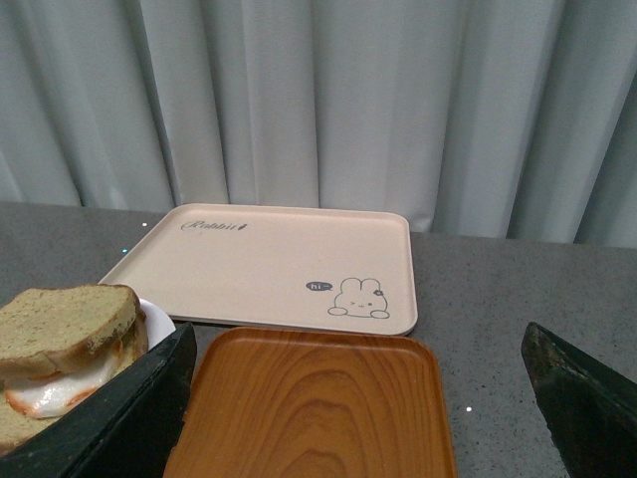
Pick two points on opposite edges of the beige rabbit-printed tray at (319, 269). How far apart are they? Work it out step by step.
Actual span ~ 37.6 cm
Edges: (124, 256), (412, 275)
Span in pixels = sqrt((412 - 124)**2 + (275 - 256)**2) = 289 px
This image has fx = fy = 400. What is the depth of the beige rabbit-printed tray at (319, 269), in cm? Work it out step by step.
Depth = focal length * actual span / span in pixels = 400 * 37.6 / 289 = 52.0 cm
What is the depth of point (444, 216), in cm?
61.6
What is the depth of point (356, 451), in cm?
30.4
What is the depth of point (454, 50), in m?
0.484
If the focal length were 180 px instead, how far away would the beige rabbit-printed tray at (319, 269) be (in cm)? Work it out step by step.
Depth = focal length * actual span / span in pixels = 180 * 37.6 / 289 = 23.4 cm
